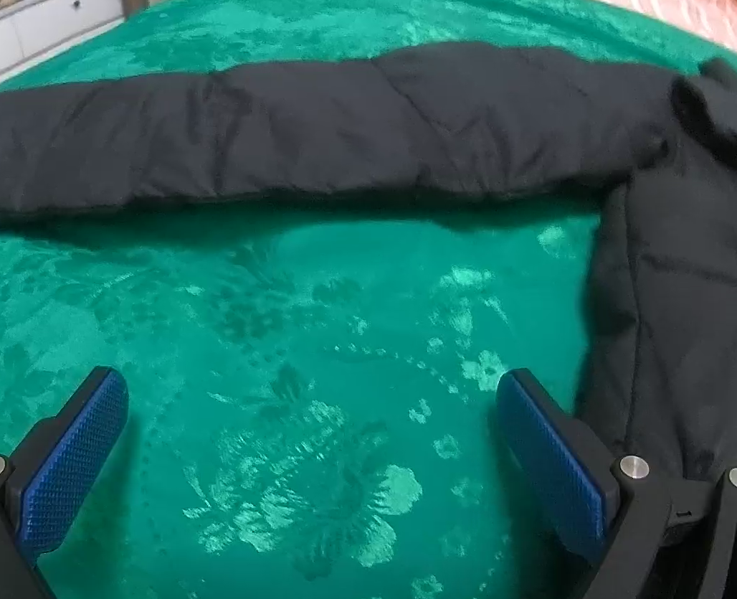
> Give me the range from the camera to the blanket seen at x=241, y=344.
roughly 14.4 cm
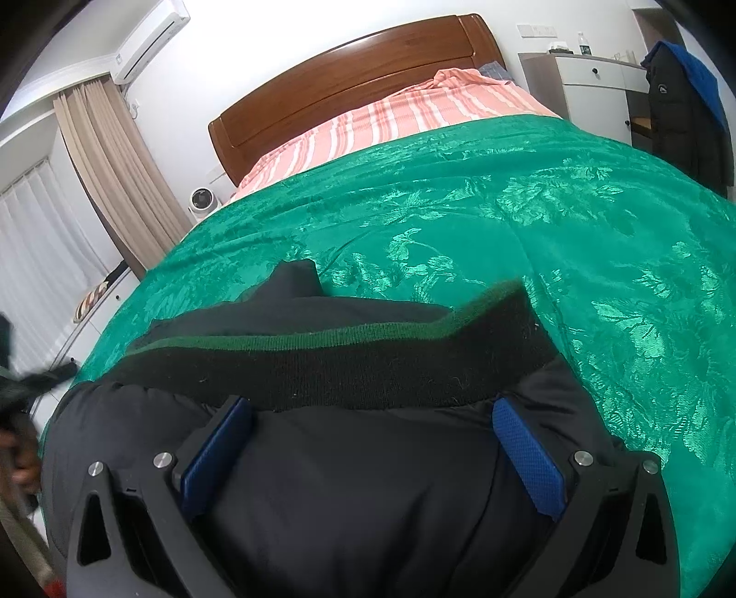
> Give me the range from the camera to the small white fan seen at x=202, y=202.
roughly 169.9 cm
